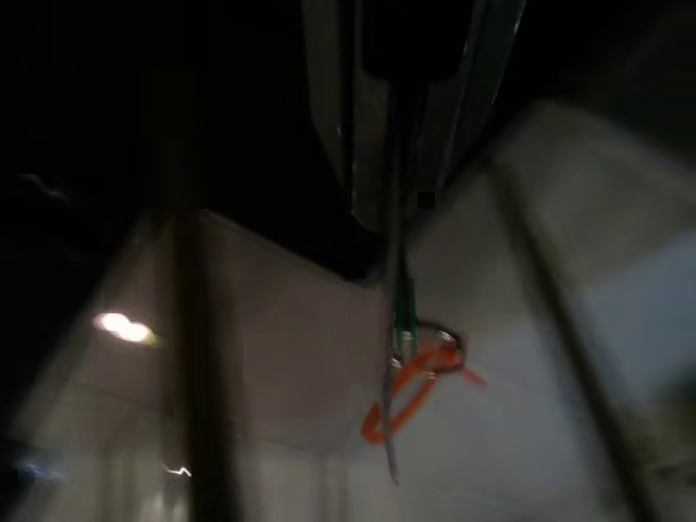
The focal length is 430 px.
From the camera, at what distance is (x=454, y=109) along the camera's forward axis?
7.0 cm

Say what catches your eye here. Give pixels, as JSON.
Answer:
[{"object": "keys", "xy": [419, 364]}]

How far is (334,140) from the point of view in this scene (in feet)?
0.26

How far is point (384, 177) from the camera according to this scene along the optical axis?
0.08 meters

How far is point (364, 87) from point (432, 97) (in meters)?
0.01

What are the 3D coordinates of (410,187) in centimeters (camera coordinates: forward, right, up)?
(8.5, 1.3, 1.6)

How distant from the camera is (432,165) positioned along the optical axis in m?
0.08

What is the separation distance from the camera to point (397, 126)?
71 millimetres

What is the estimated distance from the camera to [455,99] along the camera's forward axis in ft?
0.23

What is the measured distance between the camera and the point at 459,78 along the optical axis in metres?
0.07

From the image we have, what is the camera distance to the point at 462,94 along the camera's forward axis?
68 millimetres

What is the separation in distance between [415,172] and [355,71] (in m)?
0.02

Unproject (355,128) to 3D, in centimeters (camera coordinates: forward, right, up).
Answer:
(7.4, 0.1, 2.4)
